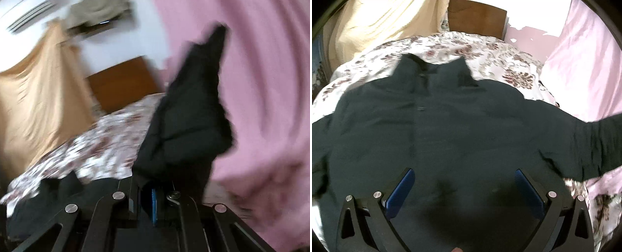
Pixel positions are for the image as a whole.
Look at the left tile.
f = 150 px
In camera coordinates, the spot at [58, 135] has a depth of 42.9 inches.
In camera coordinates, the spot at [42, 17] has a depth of 46.8 inches.
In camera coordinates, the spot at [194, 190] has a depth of 4.2 inches.
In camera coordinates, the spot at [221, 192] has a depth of 12.0 inches.
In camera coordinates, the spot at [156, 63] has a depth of 62.1 inches.
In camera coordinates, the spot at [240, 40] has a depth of 12.9 inches.
